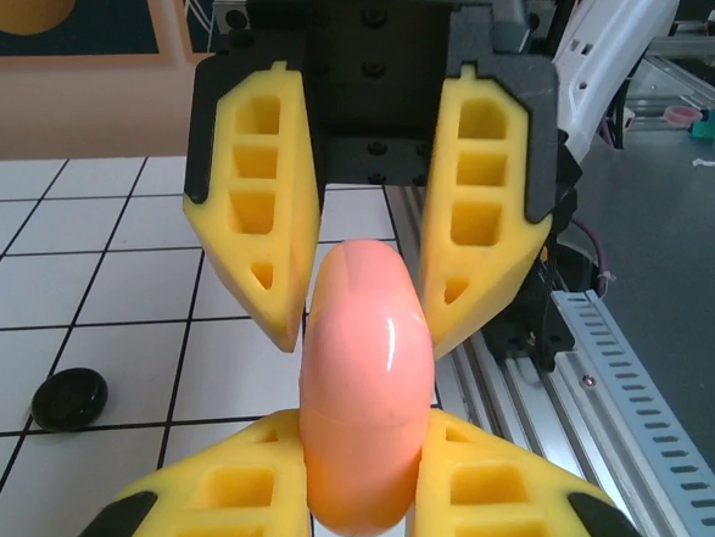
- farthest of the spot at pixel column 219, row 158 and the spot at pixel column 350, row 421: spot at pixel column 219, row 158
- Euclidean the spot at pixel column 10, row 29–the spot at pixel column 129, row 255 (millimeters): 350
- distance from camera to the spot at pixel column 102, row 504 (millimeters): 300
